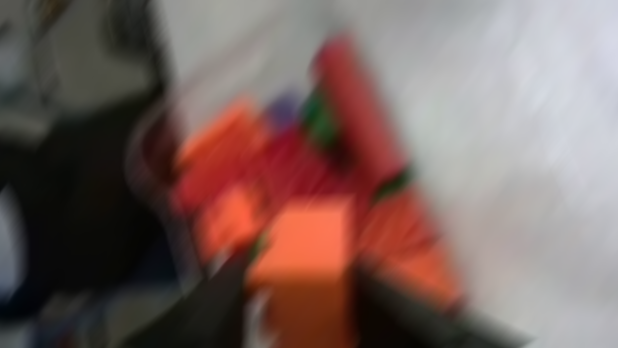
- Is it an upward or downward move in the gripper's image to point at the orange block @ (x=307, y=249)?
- up
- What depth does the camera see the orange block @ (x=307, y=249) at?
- 0.094 meters
